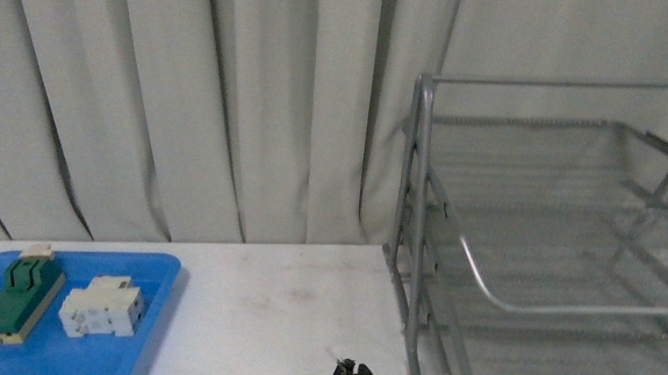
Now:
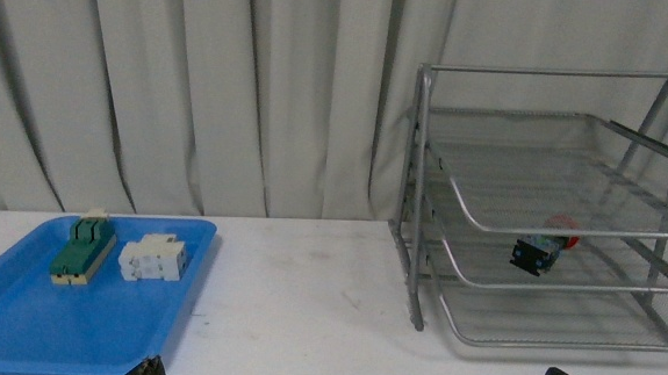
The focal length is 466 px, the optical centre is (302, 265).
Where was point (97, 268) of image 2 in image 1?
[36, 322]
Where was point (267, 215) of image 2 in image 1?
[243, 240]
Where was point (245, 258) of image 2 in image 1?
[215, 300]
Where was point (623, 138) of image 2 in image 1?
[662, 155]
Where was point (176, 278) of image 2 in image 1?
[129, 333]
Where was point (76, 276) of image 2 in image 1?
[8, 335]
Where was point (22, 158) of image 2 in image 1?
out of view
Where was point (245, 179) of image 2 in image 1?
[215, 202]
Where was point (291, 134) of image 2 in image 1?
[265, 150]
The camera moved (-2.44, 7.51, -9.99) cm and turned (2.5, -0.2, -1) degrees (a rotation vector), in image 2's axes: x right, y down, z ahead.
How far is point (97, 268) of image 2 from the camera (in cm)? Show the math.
In image 1: (36, 322)
Lens distortion: small
With the camera's turn undone = (36, 322) rotated by (-2.5, 0.2, 1) degrees = (35, 338)
Disparity in y = 338 - 268 = 70 px
Pixels from centre = 338 - 265 = 73 px
Depth = (focal length × move down - pixels from centre × move ahead) / disparity = (466 × 7.51 - 73 × (-9.99)) / 70 = (3499.66 - (-729.27)) / 70 = 4228.93 / 70 = 60.4 cm
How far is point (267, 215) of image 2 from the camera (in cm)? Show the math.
In image 1: (243, 240)
Lens distortion: small
With the camera's turn undone = (243, 240) rotated by (-2.5, 0.2, 1) degrees = (245, 259)
Disparity in y = 259 - 215 = 44 px
Pixels from centre = 259 - 265 = -6 px
Depth = (focal length × move down - pixels from centre × move ahead) / disparity = (466 × 7.51 - (-6) × (-9.99)) / 44 = (3499.66 - 59.94) / 44 = 3439.72 / 44 = 78.2 cm
